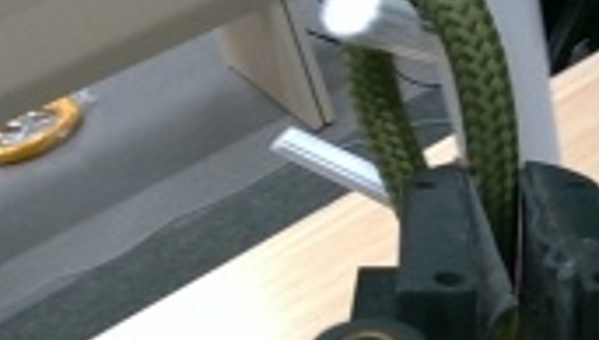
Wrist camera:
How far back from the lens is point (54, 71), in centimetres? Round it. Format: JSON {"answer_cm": 153}
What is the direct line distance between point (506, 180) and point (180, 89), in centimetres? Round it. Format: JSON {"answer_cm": 216}
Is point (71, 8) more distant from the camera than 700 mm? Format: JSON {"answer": true}
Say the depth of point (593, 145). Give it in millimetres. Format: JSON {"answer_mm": 404}
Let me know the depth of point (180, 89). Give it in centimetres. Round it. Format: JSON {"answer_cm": 223}
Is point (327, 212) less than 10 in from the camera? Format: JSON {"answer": false}
